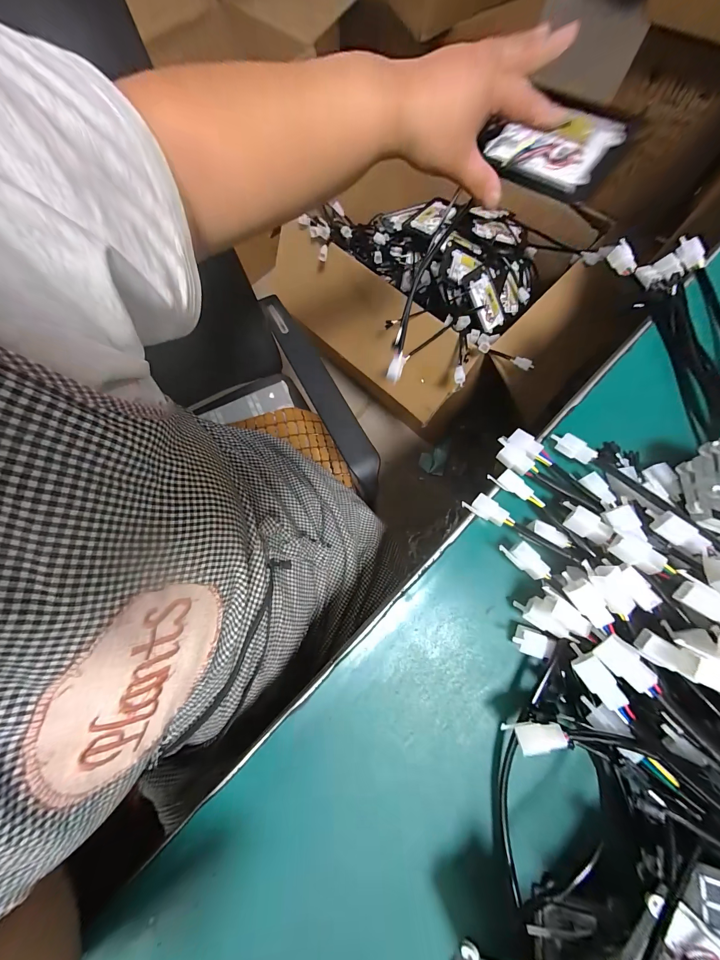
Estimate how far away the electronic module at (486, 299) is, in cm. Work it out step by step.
Opposite edges: (471, 280), (491, 333)
Physical span: about 13.1 cm
Span in pixels = sqrt((491 - 471)^2 + (333 - 280)^2) = 57 px
Focal length: about 310 px
Depth = focal length * physical span / span in pixels = 310 * 13.1 / 57 = 71.2 cm
